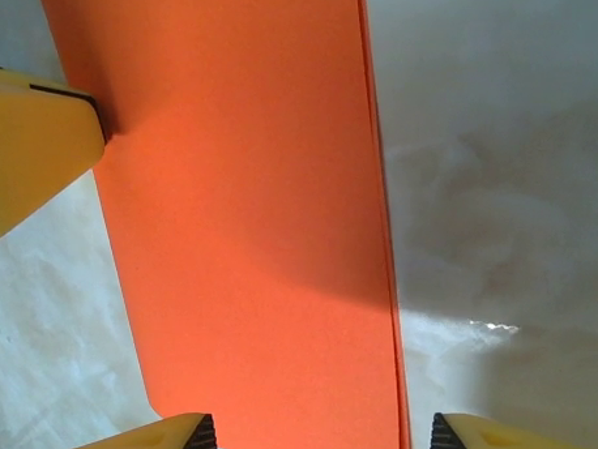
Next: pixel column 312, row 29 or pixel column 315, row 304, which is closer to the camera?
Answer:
pixel column 312, row 29
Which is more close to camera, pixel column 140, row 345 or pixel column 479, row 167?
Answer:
pixel column 479, row 167
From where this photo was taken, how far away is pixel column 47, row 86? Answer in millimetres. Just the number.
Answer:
137
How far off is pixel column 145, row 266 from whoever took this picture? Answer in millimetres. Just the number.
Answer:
153
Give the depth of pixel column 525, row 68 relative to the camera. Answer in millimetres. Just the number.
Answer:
72
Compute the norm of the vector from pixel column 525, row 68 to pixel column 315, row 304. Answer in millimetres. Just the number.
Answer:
64
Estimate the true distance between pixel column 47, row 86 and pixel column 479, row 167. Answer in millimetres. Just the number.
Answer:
113
